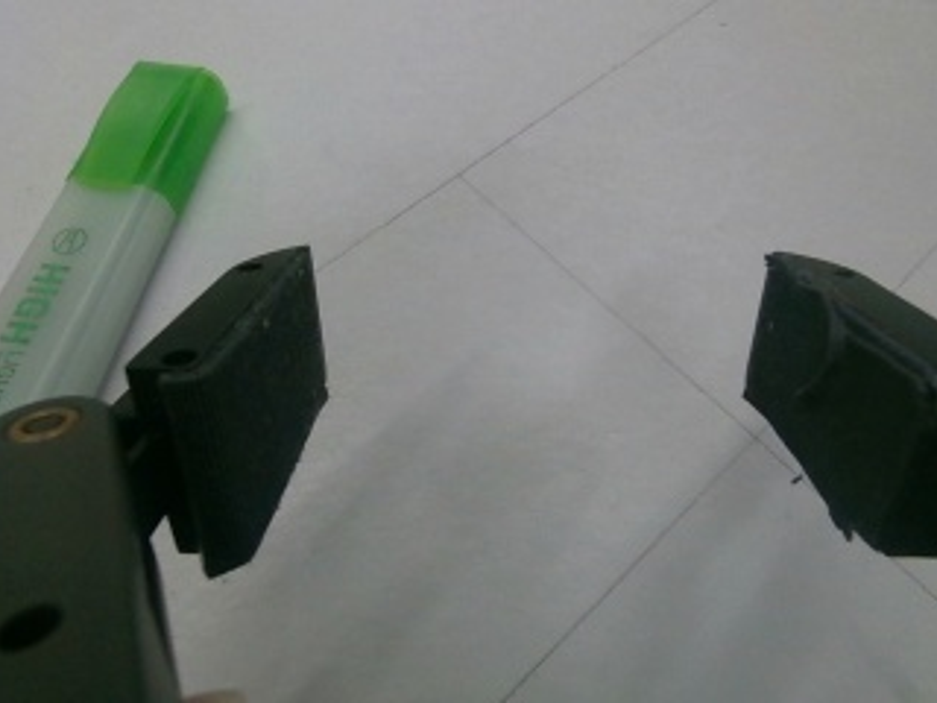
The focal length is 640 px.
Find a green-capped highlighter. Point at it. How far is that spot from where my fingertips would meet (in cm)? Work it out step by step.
Where the fingertips would meet: at (523, 324), depth ≈ 10.8 cm
Green-capped highlighter: at (95, 276), depth ≈ 13.2 cm
Forward = object depth − fingertip depth = 13.2 − 10.8 = 2.4 cm
Right of the fingertips ≈ -8.8 cm
Down from the fingertips ≈ -1.1 cm
Distance = √(forward² + right² + down²) = √(2.4² + (-8.8)² + (-1.1)²) = 9.2 cm
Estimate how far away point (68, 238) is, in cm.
13.5
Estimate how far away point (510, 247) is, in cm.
15.0
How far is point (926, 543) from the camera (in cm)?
7.8
